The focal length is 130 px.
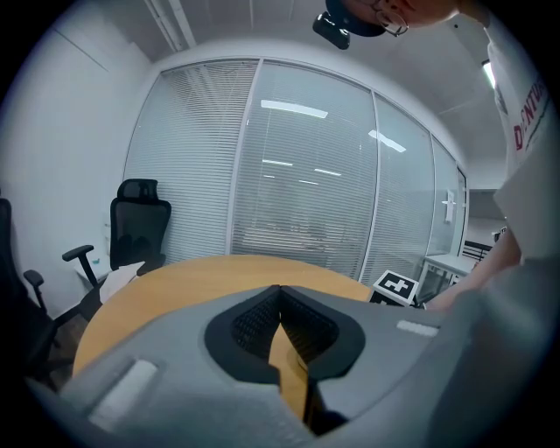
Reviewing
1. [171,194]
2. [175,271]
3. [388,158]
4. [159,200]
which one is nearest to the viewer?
[175,271]

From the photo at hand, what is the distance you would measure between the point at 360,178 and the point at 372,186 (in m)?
0.133

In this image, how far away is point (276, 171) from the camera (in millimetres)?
869

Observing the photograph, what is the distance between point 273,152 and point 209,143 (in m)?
0.469

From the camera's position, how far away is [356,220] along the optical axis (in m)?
0.969

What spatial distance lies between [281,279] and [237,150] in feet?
2.784

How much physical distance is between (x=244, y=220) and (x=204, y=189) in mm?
361

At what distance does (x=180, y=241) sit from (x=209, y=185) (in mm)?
480

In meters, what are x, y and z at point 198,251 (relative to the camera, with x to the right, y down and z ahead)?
(-0.608, 0.223, 0.880)

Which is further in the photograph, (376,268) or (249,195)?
(376,268)

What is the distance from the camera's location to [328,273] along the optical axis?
69.3 centimetres

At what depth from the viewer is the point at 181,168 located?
0.795m

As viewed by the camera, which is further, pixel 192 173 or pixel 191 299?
pixel 192 173

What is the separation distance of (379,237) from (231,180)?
4.219ft

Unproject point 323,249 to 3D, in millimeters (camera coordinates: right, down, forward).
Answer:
(331, 214, 967)

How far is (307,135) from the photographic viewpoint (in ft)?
2.814

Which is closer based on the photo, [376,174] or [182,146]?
[182,146]

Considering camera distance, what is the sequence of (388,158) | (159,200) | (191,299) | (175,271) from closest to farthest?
(191,299) < (175,271) < (159,200) < (388,158)

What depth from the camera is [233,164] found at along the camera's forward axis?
2.737 feet

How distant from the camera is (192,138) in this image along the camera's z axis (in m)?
0.777

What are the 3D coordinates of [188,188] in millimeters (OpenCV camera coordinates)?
(-653, -238, 821)

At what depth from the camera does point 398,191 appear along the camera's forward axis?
0.981 meters

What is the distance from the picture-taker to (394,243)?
1.035 meters
